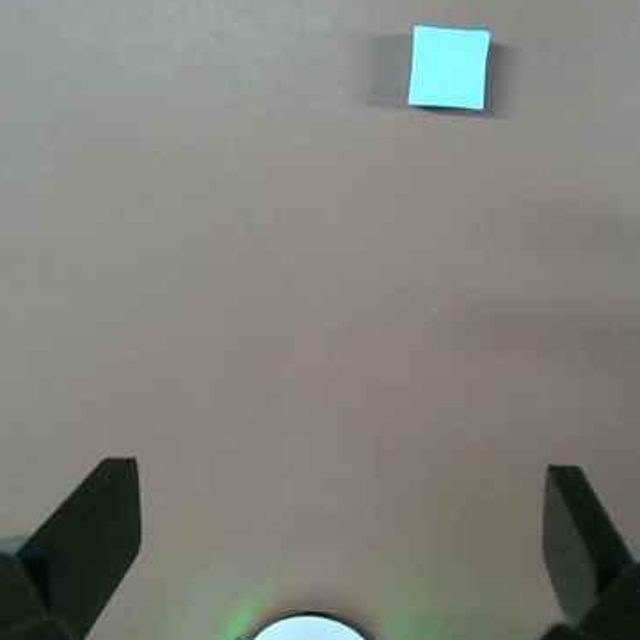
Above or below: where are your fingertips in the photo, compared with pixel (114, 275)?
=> In the photo, the fingertips are below pixel (114, 275).
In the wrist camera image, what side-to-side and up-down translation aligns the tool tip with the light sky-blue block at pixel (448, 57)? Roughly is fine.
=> Shift 58 millimetres right and 173 millimetres up.
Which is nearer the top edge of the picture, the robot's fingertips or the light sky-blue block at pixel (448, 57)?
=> The light sky-blue block at pixel (448, 57) is nearer the top of the picture than the robot's fingertips.
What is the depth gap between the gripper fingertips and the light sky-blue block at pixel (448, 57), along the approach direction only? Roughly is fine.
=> The light sky-blue block at pixel (448, 57) is 383 millimetres ahead.
